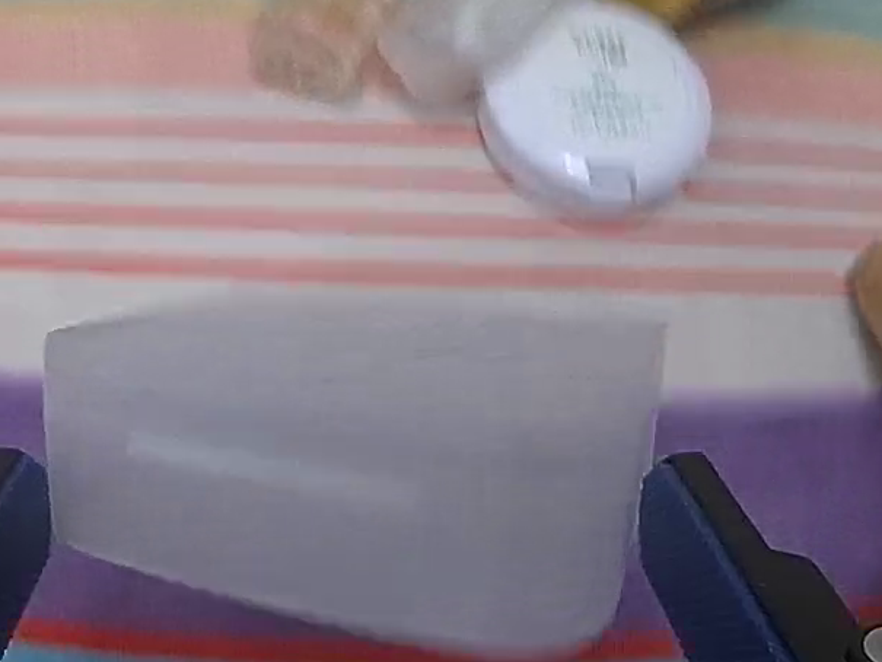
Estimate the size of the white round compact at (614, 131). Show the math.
Actual size ≈ 4.8 cm
Edges: (531, 42), (672, 193)
Size in the image = √((672 - 531)² + (193 - 42)²) = 207 px
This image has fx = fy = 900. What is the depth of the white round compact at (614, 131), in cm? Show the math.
Depth = focal length · actual size / size in the image = 900 · 4.8 / 207 = 20.9 cm
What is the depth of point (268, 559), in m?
0.13
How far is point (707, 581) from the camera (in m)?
0.09
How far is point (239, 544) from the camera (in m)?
0.13
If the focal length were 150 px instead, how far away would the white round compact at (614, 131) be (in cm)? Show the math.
Depth = focal length · actual size / size in the image = 150 · 4.8 / 207 = 3.5 cm
